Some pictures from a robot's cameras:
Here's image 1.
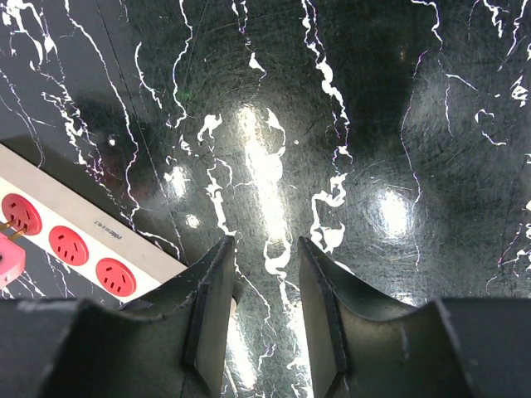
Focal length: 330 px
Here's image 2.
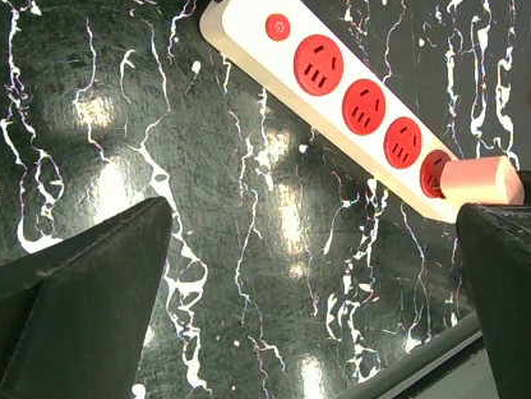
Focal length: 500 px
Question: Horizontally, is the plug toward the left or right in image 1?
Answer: Left.

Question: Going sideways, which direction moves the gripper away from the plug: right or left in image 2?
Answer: Left.

